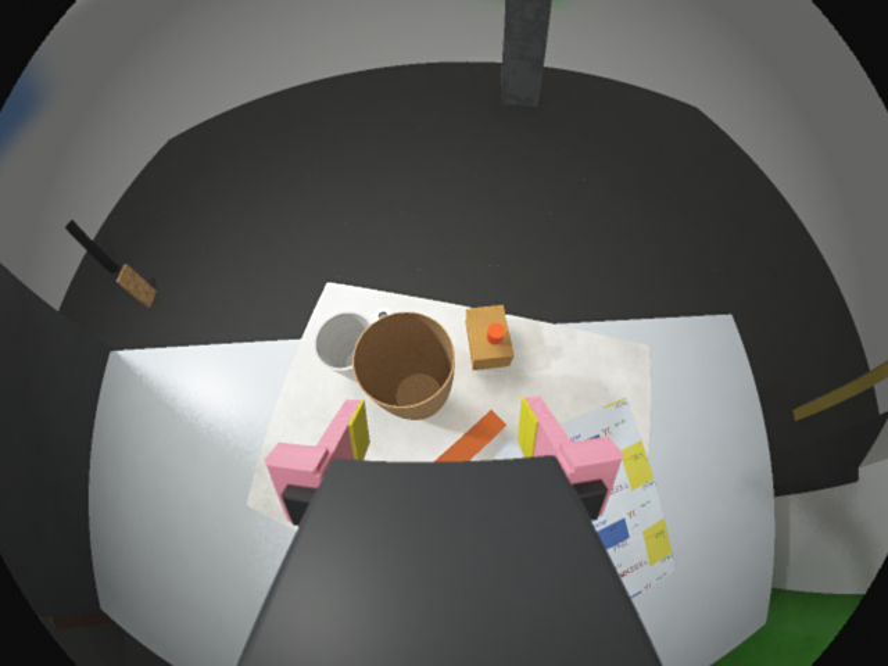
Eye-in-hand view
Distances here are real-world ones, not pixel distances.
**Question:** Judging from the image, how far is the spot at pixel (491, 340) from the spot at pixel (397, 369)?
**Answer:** 13 cm

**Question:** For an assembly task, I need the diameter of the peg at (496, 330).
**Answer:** 2 cm

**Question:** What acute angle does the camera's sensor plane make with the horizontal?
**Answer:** 26°

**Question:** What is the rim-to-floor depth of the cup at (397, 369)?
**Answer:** 14 cm

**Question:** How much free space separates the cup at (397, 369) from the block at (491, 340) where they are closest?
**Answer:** 4 cm

